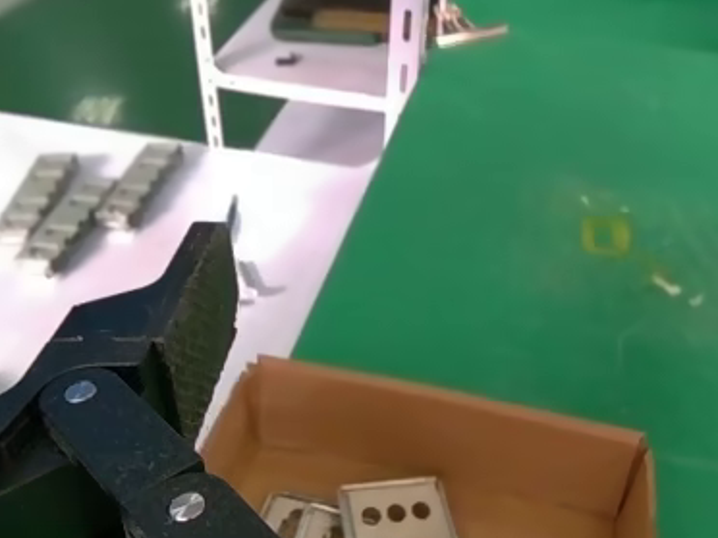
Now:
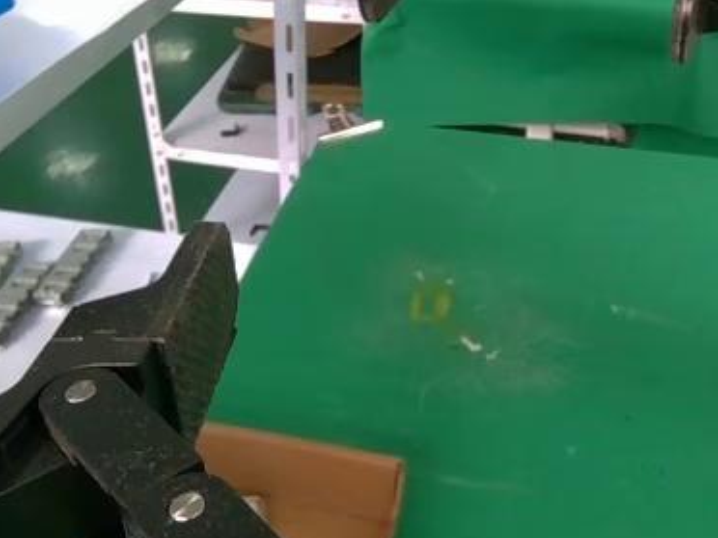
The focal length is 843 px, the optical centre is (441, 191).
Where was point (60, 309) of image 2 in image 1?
[129, 232]
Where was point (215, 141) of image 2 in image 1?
[269, 70]
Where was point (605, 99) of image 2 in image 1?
out of view
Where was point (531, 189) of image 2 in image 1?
[700, 106]
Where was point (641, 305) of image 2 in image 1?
out of view
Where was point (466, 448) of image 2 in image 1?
[690, 419]
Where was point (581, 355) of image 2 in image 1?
out of view
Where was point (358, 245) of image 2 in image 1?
[503, 162]
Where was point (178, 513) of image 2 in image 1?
on the gripper
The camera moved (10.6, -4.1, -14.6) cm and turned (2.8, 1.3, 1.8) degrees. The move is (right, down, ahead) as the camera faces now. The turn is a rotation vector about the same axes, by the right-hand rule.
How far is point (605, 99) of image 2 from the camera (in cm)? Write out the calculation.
Same point in image 1: out of view, so can't triangulate
Estimated depth ≈ 143.8 cm
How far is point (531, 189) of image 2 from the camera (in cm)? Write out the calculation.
Same point in image 1: (700, 106)
Lens distortion: small
With the camera's turn undone = (700, 106) rotated by (-2.8, -1.3, -1.8) degrees = (676, 140)
Shift in x = 676 - 531 = 145 px
Pixels from centre = 676 - 441 = 235 px
Depth = (focal length × move right - pixels from centre × move ahead) / shift = (843 × 10.6 - 235 × (-14.6)) / 145 = (8935.8 - (-3431)) / 145 = 12366.8 / 145 = 85.3 cm
